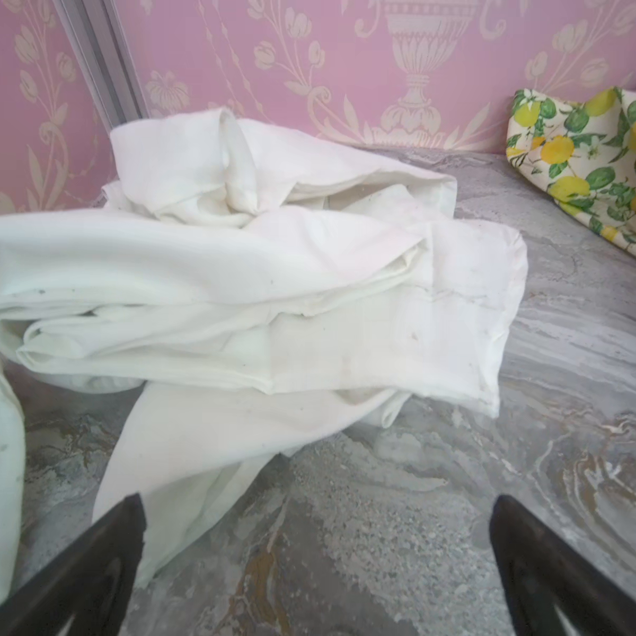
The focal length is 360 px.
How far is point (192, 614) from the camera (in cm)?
14.4
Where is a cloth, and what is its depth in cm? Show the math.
Location: (276, 281)
Edges: (61, 212), (210, 526)
Size in the image = √((210 - 61)² + (526 - 212)²) = 348 px
True size ≈ 13.7 cm
Depth = focal length × true size / size in the image = 360 × 13.7 / 348 = 14.2 cm
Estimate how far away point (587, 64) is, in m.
0.337
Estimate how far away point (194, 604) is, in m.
0.145
